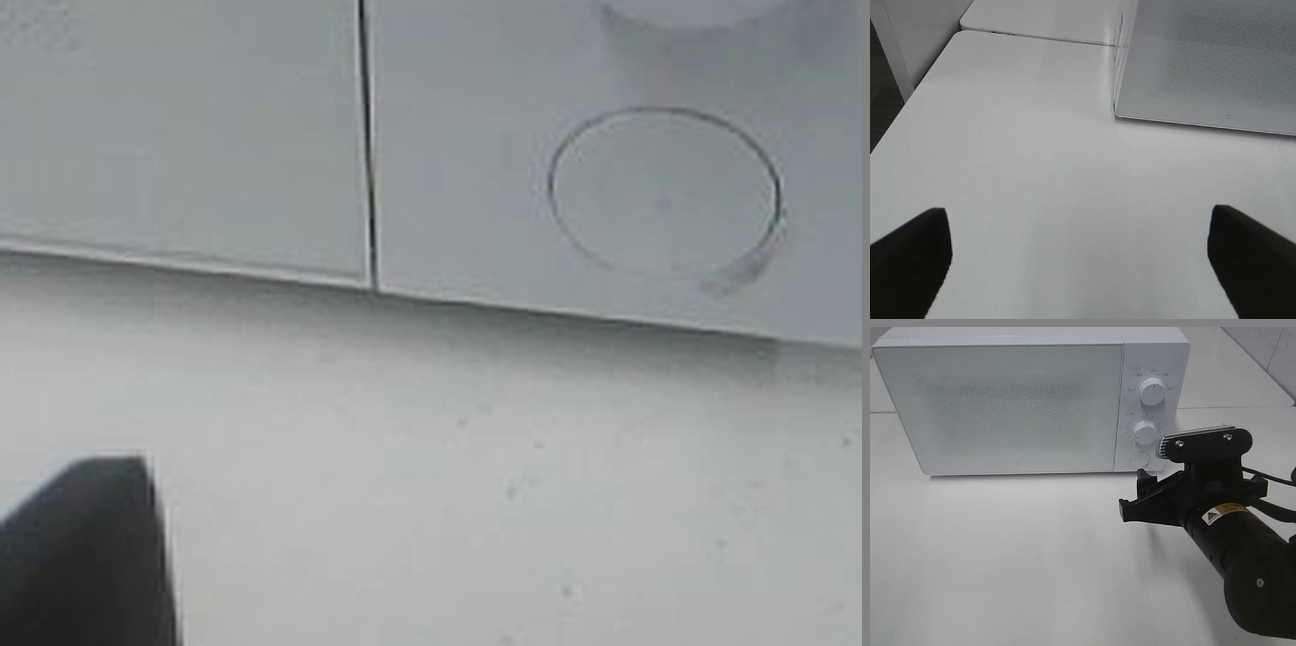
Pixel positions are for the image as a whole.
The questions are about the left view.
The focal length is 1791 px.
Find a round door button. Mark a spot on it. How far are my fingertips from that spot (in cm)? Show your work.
Where the fingertips would meet: pixel (620, 565), depth ≈ 12.0 cm
Round door button: pixel (669, 202), depth ≈ 27.3 cm
Ahead = object depth - fingertip depth = 27.3 - 12.0 = 15.3 cm
Right of the fingertips ≈ 0.8 cm
Down from the fingertips ≈ -1.5 cm
Straight-line distance = √(ahead² + right² + down²) = √(15.3² + 0.8² + (-1.5)²) = 15.4 cm
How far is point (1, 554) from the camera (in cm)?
9.6
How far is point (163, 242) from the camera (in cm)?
29.5
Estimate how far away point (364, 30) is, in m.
0.26
